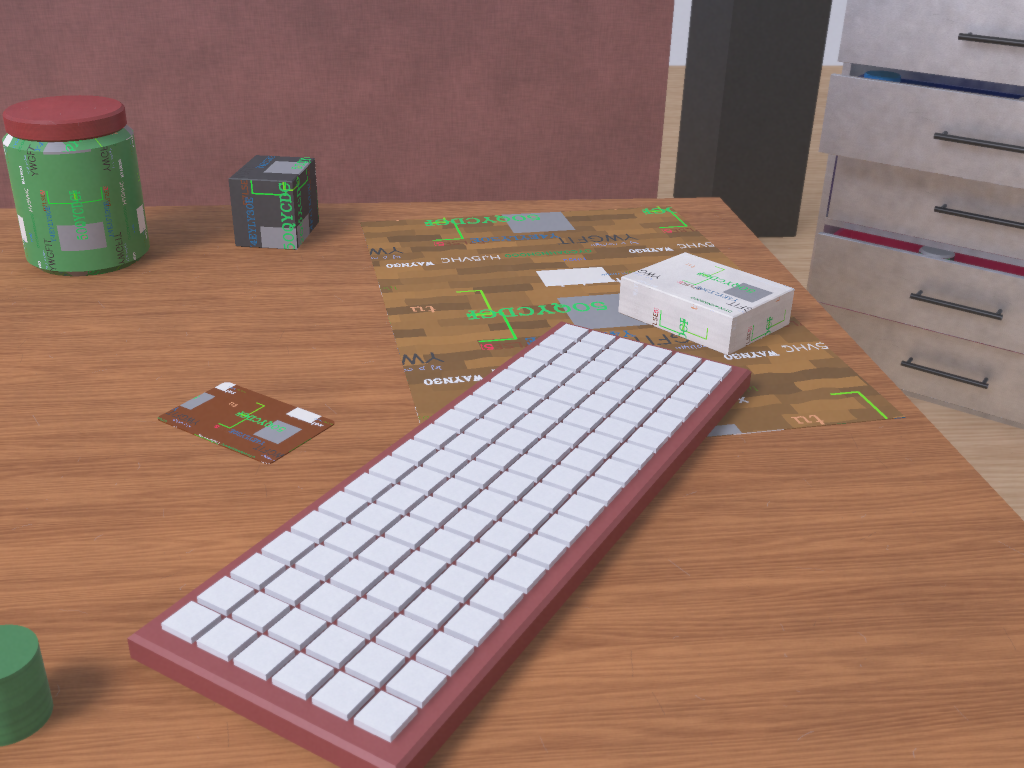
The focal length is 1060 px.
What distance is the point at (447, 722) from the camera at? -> About 15.0 inches.
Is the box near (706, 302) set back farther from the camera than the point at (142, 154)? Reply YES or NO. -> NO.
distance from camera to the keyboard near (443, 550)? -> About 18.1 inches.
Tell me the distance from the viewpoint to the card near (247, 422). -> About 23.2 inches.
